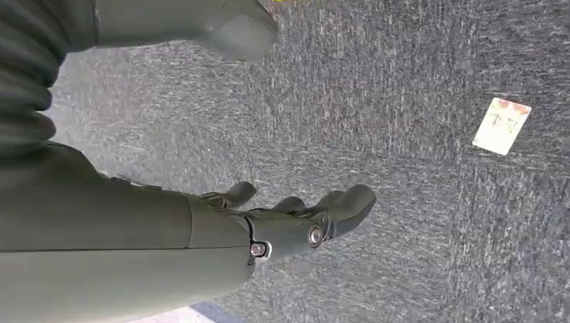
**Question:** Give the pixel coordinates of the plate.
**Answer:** I don't see a plate.

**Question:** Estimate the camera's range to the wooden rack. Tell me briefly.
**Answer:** The camera can't see the wooden rack from here.

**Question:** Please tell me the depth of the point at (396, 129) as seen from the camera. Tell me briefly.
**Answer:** Roughly 63.3 centimetres.

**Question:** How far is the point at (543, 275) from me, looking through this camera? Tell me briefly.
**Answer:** Roughly 56.8 centimetres from the viewpoint.

